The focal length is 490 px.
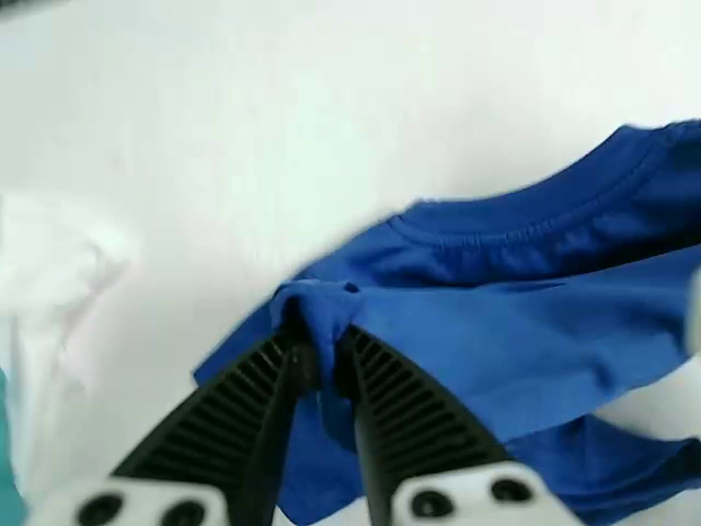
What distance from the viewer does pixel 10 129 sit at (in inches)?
15.88

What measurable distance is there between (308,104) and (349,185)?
0.237ft

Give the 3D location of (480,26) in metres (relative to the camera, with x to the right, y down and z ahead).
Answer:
(0.089, -0.160, 0.339)

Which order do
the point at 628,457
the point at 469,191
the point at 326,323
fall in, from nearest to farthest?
1. the point at 326,323
2. the point at 628,457
3. the point at 469,191

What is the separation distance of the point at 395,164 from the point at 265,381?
23.7 cm

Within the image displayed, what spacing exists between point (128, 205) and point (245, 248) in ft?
0.325

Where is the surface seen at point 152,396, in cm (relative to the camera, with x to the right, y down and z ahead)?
(-12.2, 8.3, 30.6)

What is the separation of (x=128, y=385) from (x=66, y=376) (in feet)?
0.153

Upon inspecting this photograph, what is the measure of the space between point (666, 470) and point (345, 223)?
0.209 meters

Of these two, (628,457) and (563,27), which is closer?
(628,457)

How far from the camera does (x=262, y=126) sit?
0.351 m

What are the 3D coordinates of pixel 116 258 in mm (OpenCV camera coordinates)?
(-159, -2, 338)

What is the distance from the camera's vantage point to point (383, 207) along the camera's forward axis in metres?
0.313

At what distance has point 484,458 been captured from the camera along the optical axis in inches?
3.27

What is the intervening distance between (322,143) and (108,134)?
0.171 meters

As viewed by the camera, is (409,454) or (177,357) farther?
(177,357)

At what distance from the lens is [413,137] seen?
12.75 inches

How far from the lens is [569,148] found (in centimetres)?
30.0

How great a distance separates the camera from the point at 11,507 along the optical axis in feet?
0.978

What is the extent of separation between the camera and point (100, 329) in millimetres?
329

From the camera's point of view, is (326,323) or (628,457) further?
(628,457)

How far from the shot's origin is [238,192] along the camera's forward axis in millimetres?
339

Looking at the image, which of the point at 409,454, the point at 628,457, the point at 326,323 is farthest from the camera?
the point at 628,457
